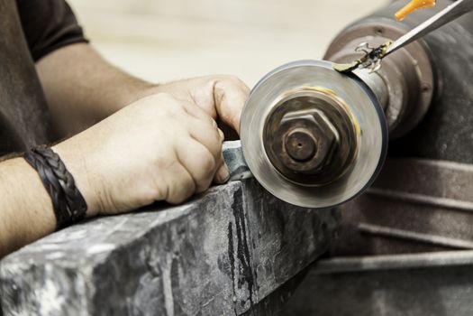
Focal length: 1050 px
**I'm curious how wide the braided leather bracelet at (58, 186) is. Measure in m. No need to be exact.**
Probably around 0.02 m.

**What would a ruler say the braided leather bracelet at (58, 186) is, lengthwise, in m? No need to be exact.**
My estimate is 0.06 m.

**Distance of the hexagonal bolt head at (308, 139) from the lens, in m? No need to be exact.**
Somewhere near 0.80 m.

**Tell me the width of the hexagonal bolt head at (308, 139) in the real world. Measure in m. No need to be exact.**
The hexagonal bolt head at (308, 139): about 0.05 m.

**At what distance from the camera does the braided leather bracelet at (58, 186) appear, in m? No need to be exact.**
0.77 m.

